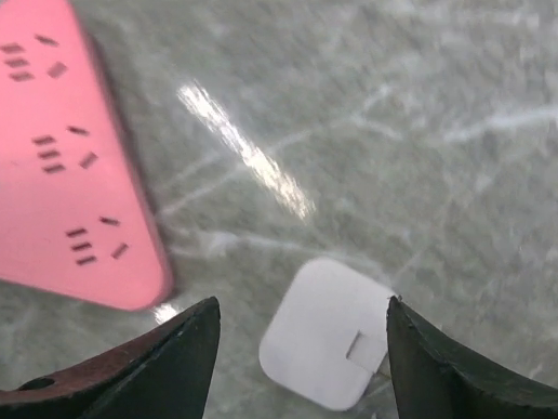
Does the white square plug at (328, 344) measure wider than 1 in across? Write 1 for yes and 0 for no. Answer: 1
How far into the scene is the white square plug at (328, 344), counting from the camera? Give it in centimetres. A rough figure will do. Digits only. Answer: 20
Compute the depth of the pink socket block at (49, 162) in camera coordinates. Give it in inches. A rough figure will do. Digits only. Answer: 7
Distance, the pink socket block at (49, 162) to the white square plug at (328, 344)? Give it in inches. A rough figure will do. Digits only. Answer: 6
